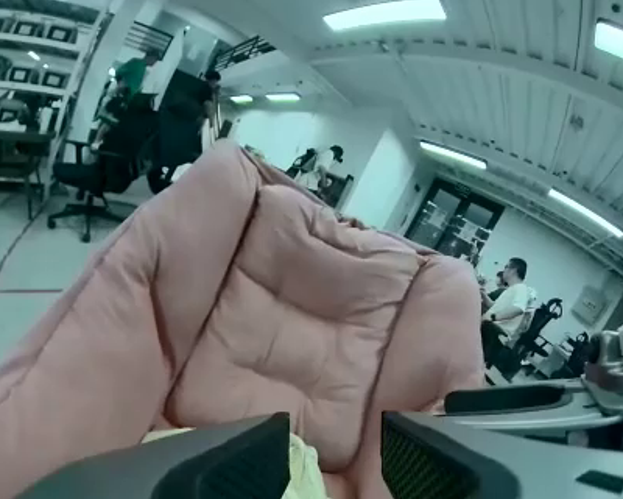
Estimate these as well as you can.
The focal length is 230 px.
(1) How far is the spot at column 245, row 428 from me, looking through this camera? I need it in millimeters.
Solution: 77 mm
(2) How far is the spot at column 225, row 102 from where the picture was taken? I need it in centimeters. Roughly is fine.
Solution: 516 cm
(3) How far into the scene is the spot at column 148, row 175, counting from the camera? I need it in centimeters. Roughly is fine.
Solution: 179 cm
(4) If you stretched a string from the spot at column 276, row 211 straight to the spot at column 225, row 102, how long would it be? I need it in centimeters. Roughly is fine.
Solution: 614 cm
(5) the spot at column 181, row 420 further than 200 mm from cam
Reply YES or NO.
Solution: YES
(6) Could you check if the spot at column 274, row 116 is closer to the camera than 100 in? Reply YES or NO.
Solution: NO
